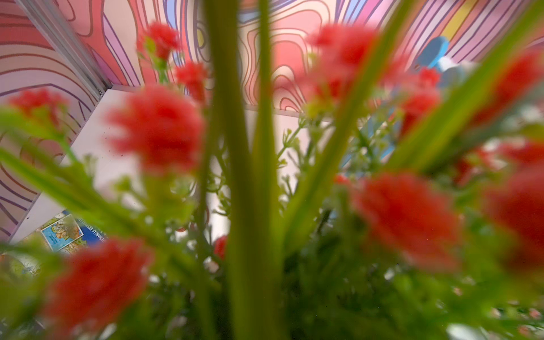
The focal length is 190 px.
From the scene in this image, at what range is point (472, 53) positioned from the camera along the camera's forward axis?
0.386 metres

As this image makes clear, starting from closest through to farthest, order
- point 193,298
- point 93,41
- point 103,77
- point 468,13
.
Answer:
point 193,298 < point 468,13 < point 93,41 < point 103,77

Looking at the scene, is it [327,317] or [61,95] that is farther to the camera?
[61,95]

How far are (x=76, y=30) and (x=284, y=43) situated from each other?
429 mm

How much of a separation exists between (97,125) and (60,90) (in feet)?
0.319

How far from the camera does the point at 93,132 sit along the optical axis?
40.3 cm

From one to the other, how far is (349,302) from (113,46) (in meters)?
0.587

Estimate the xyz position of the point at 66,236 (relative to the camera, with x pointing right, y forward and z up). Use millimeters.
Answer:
(-311, 287, -99)

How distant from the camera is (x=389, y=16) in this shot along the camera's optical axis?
34.2 cm

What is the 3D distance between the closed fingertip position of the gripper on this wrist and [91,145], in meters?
0.484

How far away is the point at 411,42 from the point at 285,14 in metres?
0.256

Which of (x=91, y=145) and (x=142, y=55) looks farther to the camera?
(x=142, y=55)

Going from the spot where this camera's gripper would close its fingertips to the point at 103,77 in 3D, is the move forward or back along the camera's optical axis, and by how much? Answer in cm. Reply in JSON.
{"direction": "forward", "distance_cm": 37.0}

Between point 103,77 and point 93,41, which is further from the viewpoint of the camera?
point 103,77

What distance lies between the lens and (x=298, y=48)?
1.311 ft

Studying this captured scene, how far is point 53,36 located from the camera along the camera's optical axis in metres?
0.372

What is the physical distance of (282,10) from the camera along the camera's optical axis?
0.349 m

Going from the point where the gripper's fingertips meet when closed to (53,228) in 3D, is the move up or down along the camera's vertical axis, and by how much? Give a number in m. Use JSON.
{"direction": "down", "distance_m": 0.036}

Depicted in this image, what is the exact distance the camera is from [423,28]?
35.7cm

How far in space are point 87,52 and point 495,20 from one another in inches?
32.05

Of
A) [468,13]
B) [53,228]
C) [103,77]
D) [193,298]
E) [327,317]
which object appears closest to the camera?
[327,317]

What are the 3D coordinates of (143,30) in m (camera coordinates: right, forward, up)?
(-0.261, 0.384, 0.259)

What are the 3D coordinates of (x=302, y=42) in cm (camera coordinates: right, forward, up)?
(6.1, 39.0, 24.0)

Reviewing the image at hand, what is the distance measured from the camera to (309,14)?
352 mm

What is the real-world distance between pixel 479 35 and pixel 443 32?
0.068 m

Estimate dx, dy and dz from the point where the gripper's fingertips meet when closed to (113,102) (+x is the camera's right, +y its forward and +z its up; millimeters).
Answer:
(-372, 349, 192)

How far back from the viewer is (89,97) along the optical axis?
0.468 meters
